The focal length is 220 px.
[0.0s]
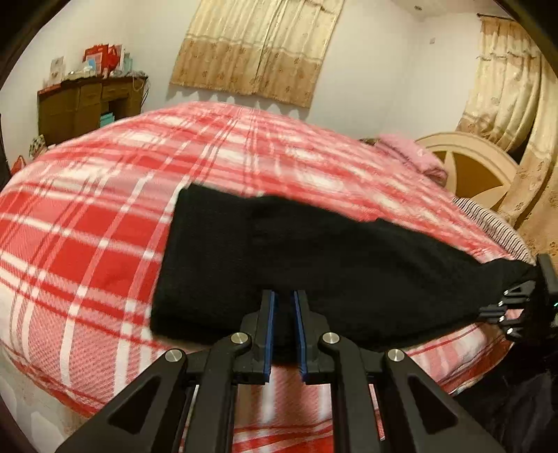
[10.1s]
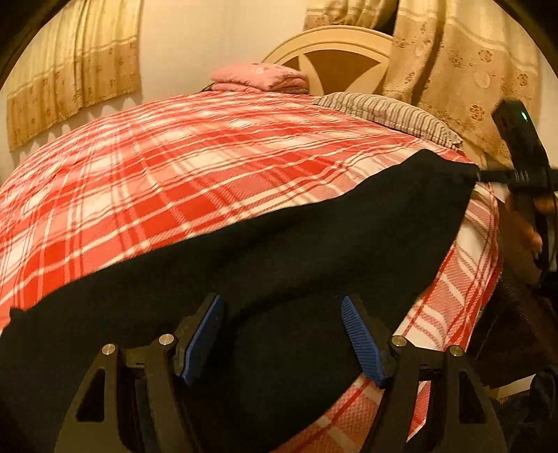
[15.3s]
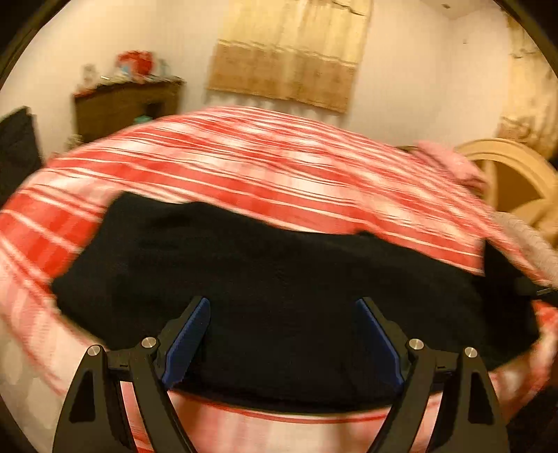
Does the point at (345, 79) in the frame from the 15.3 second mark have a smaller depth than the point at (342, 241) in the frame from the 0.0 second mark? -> no
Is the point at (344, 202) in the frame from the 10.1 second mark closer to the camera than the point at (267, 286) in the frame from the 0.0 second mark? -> no
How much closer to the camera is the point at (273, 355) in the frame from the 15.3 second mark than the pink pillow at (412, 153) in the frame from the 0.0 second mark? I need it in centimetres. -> 110.0cm
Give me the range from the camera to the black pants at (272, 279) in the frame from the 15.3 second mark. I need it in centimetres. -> 14.5cm
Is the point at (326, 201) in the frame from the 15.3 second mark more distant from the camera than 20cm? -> yes
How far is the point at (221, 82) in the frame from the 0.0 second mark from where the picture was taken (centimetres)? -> 166.6cm
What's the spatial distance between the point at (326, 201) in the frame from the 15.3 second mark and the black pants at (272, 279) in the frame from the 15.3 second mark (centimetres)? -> 18.2cm
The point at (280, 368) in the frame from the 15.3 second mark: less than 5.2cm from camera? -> no
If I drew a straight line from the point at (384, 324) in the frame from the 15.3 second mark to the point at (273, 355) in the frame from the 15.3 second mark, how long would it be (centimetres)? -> 6.4cm
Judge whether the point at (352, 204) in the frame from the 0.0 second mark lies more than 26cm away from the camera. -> yes
